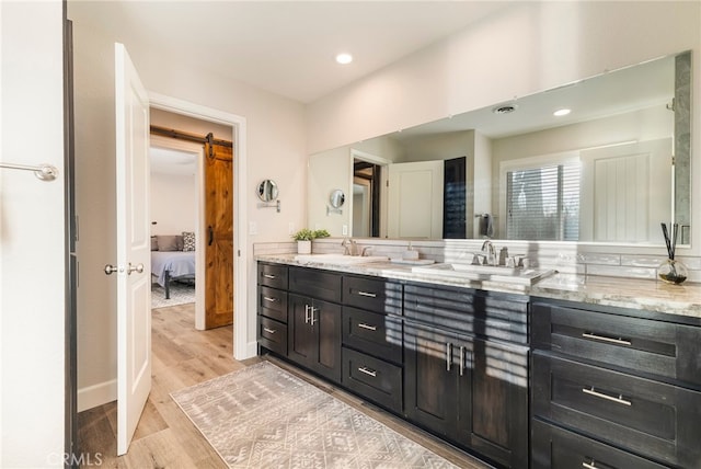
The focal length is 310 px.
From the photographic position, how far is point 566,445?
1211 millimetres

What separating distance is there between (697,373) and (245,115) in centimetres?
318

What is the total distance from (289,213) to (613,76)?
259cm

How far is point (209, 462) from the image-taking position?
1520 millimetres

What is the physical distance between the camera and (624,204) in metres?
1.55

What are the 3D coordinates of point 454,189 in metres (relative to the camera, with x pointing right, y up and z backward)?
(0.74, 0.33, -2.22)

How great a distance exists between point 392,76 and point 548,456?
2548mm

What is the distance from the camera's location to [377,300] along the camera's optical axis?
189 cm

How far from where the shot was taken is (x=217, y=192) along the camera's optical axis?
12.4 feet

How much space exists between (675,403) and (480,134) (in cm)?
162

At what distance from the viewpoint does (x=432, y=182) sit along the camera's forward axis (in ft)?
7.75

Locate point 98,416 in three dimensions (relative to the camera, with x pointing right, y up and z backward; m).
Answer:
(-1.60, -1.15, -1.95)

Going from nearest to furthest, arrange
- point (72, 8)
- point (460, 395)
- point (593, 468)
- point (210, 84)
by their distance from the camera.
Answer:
point (593, 468)
point (460, 395)
point (72, 8)
point (210, 84)

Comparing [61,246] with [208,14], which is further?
[208,14]

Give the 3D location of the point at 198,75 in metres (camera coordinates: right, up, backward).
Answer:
(-1.26, 1.33, -2.57)

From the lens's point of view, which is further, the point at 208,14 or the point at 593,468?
the point at 208,14

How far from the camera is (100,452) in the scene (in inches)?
63.4

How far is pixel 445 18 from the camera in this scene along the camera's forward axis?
1.95 m

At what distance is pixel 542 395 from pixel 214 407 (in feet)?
6.21

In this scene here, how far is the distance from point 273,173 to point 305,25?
4.38 ft

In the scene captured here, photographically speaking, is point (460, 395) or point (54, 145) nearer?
point (54, 145)

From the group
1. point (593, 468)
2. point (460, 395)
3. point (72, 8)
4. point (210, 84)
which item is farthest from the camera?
point (210, 84)

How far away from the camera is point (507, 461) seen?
1371 millimetres
